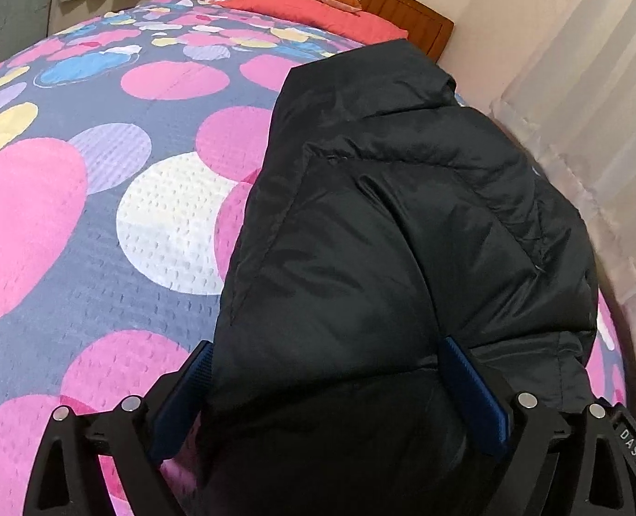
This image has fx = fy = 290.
Tell me if point (291, 348) is farther away than point (515, 325). no
I want to know how far point (151, 185) is from point (317, 279). I need it in cm. A rough figure will do. 13 cm
I'm trying to figure out if point (245, 112) or point (103, 176) is closer to the camera. Which? point (103, 176)
